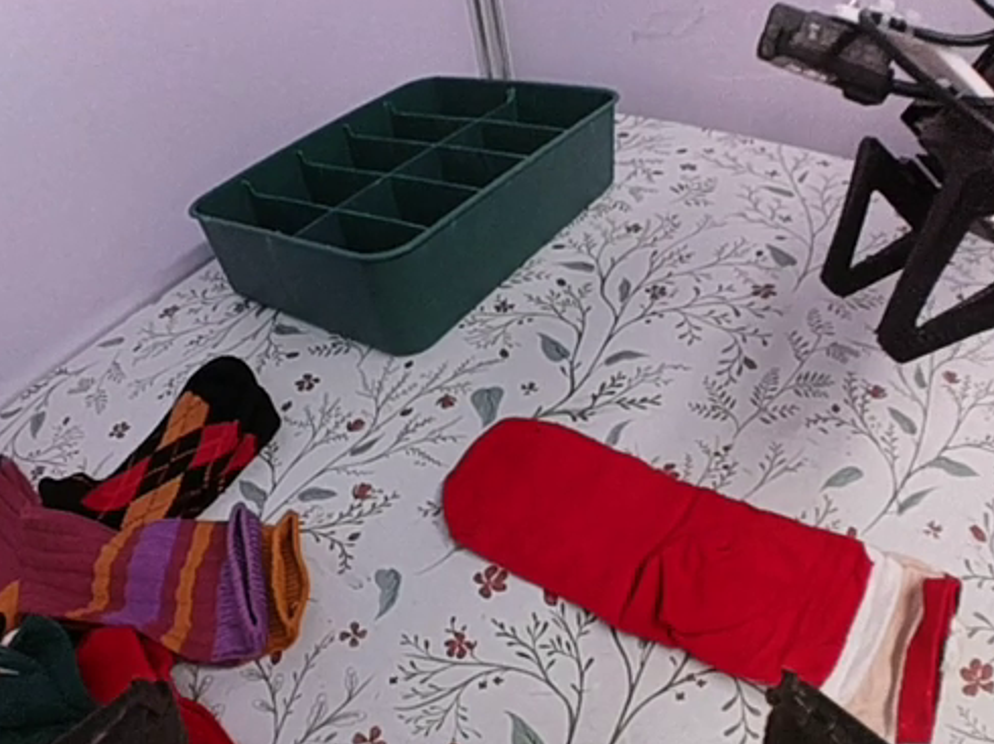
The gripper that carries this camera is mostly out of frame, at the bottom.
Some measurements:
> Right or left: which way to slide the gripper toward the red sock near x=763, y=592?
right
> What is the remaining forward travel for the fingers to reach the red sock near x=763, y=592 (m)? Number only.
0.138
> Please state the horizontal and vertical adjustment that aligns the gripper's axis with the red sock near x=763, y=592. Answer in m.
0.125 right, 0.108 down
